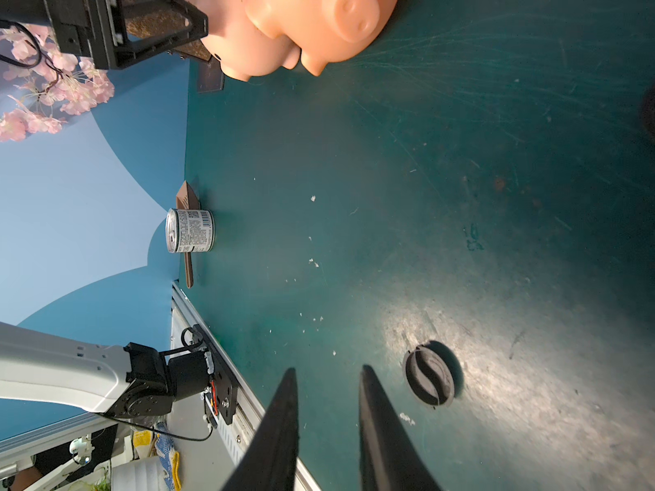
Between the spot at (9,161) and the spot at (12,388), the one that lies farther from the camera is the spot at (9,161).
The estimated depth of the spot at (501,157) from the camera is 15.5 centimeters.
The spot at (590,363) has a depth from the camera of 13.4 centimeters.
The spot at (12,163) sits 50.6 centimeters from the camera.
